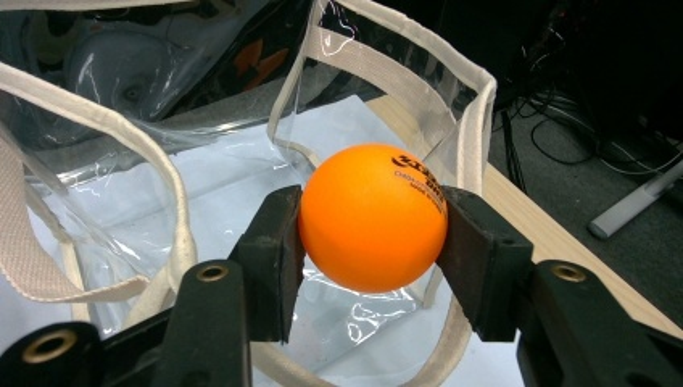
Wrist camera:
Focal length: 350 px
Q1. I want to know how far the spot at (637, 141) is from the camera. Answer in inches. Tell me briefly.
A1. The depth of the spot at (637, 141) is 59.6 in.

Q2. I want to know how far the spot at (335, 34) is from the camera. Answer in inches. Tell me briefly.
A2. The depth of the spot at (335, 34) is 11.0 in.

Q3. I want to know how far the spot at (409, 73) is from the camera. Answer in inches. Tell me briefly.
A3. The depth of the spot at (409, 73) is 10.2 in.

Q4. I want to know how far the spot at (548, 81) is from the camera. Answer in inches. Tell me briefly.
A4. The depth of the spot at (548, 81) is 65.3 in.

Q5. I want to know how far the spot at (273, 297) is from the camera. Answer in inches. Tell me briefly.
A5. The depth of the spot at (273, 297) is 2.8 in.

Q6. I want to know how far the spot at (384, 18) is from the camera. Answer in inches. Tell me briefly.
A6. The depth of the spot at (384, 18) is 9.8 in.

